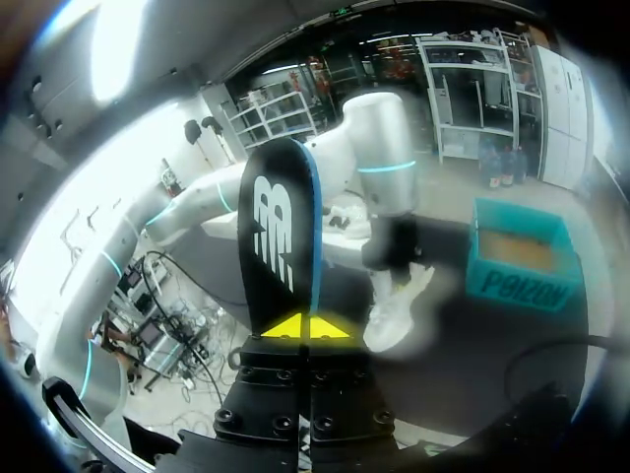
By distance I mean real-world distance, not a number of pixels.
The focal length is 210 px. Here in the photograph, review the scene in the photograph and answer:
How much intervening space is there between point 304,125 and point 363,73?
187.9 cm

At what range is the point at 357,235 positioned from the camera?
0.797 m

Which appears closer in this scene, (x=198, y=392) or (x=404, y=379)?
(x=404, y=379)

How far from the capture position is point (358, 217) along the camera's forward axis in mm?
793

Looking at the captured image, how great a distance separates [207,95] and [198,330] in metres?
4.861

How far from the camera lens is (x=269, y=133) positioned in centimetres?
384.7

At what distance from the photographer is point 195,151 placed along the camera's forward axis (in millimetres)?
3760

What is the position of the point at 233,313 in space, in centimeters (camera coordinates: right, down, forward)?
(-29.4, 30.0, 74.5)

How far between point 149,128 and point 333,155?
4616 mm

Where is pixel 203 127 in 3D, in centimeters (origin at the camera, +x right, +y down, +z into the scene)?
(-235.2, -245.9, 375.3)

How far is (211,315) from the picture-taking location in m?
1.798

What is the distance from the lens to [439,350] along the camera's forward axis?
0.400m

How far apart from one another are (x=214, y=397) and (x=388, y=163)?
71.49 inches

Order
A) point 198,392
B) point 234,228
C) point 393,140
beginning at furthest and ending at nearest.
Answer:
point 198,392
point 234,228
point 393,140

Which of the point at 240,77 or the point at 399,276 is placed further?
the point at 240,77

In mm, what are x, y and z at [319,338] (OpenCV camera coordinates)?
(5, 47, 89)

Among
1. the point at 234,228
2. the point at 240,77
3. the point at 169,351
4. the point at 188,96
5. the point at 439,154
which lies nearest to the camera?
the point at 234,228

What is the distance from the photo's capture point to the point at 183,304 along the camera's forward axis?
192.4cm

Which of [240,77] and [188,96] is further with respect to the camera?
[240,77]

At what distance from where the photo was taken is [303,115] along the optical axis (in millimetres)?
3571

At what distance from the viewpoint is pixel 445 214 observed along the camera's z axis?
1732mm

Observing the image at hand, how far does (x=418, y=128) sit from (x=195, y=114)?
15.327ft

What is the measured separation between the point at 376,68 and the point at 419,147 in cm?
169.3
